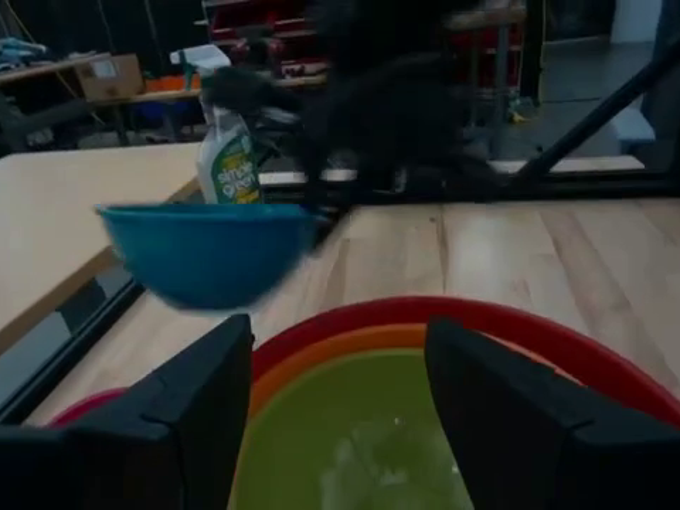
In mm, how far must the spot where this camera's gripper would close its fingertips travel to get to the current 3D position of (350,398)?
213

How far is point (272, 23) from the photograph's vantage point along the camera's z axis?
340.1cm

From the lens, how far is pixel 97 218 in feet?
2.422

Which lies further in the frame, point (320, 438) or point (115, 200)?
point (115, 200)

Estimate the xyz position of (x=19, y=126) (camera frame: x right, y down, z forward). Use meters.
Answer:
(-2.254, -0.902, 3.048)

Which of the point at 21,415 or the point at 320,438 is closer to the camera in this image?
the point at 320,438

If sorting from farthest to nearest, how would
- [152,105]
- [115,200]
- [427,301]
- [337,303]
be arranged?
[152,105], [115,200], [337,303], [427,301]

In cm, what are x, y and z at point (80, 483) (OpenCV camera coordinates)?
(-2.0, 1.8, 3.4)

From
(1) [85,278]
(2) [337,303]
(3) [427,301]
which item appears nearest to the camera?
(3) [427,301]

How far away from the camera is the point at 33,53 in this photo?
11.000ft

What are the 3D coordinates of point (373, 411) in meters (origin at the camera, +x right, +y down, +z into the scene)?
(0.022, 0.104, 0.307)

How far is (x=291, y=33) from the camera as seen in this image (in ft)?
10.826

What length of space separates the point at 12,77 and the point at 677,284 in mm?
3607

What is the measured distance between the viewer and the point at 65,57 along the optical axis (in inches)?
128.68

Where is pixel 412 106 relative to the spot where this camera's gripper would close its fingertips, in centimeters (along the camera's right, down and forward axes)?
(3.5, -9.6, 12.9)

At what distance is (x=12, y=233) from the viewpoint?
0.722m

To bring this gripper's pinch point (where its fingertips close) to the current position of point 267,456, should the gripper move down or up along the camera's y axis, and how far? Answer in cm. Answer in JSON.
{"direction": "down", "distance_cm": 10.3}

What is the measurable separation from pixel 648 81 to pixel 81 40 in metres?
4.282

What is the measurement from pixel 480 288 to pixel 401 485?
0.984 feet

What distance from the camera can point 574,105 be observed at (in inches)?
149.79

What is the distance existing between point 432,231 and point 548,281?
0.593 ft

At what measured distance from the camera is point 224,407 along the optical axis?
7.6cm

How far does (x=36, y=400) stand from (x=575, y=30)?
5339 millimetres

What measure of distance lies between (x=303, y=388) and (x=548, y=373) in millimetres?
244

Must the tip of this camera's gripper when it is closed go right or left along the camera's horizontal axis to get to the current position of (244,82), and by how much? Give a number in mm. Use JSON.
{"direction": "left", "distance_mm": 56}

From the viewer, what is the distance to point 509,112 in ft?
11.737

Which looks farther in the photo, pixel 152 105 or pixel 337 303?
pixel 152 105
